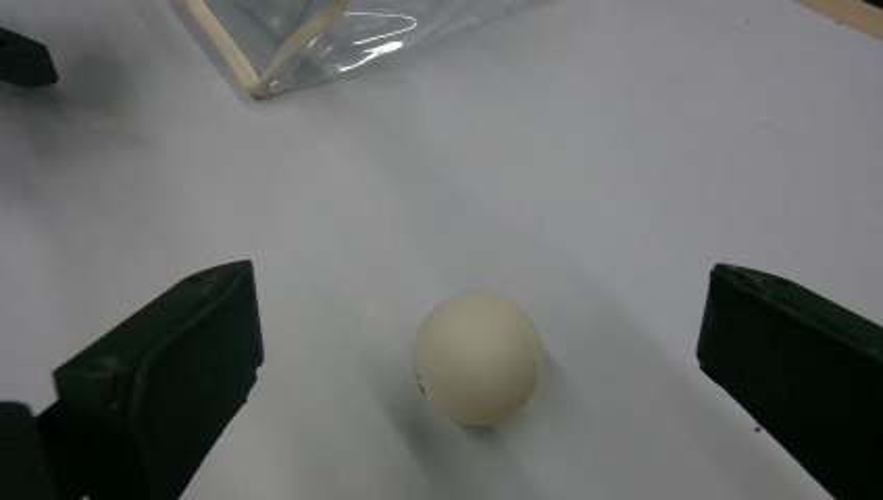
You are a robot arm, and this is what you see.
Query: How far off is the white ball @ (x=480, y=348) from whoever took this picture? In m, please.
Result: About 0.127m.
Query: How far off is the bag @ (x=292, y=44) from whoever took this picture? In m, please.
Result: About 0.222m.
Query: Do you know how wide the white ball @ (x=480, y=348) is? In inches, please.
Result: About 1.5in.
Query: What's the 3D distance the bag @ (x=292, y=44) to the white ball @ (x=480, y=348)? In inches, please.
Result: About 7.1in.
